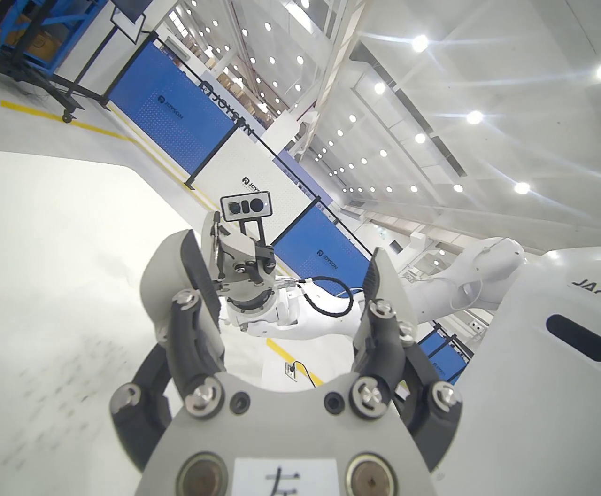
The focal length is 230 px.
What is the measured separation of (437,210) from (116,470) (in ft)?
26.399

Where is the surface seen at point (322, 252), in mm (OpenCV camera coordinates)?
(452, 60, 3375)

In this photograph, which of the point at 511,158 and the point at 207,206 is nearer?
the point at 207,206

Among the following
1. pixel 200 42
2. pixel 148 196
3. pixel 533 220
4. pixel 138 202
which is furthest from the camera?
pixel 200 42

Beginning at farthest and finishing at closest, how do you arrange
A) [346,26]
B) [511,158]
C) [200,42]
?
1. [200,42]
2. [511,158]
3. [346,26]

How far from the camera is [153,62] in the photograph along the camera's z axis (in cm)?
247.8

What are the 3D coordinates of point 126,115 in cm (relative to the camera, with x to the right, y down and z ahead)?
(-210.9, -168.9, 270.0)

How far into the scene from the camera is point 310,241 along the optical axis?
330.4cm

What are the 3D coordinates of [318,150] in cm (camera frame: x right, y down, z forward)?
(79.3, -302.1, 682.6)

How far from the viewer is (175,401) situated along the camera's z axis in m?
0.280

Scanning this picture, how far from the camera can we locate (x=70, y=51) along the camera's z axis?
1.784 m

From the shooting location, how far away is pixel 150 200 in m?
0.587

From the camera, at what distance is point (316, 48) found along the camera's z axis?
4.859 meters

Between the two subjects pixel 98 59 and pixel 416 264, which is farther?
pixel 416 264

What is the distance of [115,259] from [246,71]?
8233 mm

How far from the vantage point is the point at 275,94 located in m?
6.802

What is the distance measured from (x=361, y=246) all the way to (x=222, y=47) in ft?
23.471

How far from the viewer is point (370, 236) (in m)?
6.439

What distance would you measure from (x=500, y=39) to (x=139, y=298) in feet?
20.029

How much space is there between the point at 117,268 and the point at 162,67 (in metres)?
3.299

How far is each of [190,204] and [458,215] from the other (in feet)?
23.381

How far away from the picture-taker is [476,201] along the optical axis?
6.035 meters

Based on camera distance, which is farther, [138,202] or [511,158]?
[511,158]
